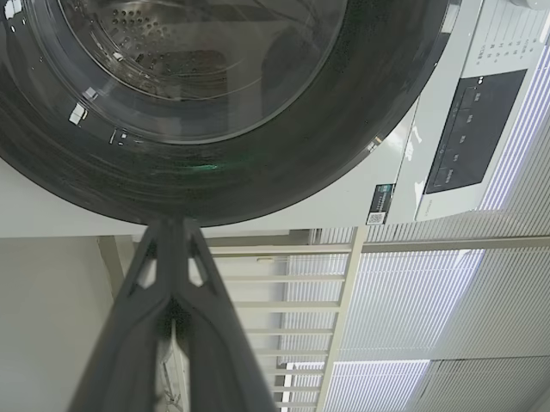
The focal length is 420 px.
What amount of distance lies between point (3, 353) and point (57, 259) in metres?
0.359

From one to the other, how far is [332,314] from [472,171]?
1.799 m

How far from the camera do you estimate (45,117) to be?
1.269 ft

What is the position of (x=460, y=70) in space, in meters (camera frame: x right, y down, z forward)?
(0.188, -0.141, 0.470)

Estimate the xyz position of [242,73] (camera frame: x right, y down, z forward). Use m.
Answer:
(-0.034, -0.141, 0.444)

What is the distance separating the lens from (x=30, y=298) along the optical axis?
97.9cm

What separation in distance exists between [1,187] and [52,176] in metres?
0.113

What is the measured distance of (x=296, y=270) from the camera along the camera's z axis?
2134mm

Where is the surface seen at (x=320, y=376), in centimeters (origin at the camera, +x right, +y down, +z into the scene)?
(26.6, 103.9, 268.9)

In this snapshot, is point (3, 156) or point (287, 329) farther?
point (287, 329)

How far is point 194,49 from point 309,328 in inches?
81.39

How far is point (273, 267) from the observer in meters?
2.132

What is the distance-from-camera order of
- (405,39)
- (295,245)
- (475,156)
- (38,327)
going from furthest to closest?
(295,245) > (38,327) > (475,156) > (405,39)

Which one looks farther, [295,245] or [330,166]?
[295,245]

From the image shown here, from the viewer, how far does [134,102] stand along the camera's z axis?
451mm

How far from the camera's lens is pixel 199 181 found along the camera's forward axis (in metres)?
0.457

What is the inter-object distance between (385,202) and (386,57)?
21.5 centimetres

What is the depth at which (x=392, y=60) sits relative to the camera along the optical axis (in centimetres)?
40.2

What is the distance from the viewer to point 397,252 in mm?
2144

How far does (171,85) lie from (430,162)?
31.8 centimetres

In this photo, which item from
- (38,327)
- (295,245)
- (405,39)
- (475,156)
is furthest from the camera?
(295,245)

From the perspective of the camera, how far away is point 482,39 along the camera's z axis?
45.3 centimetres
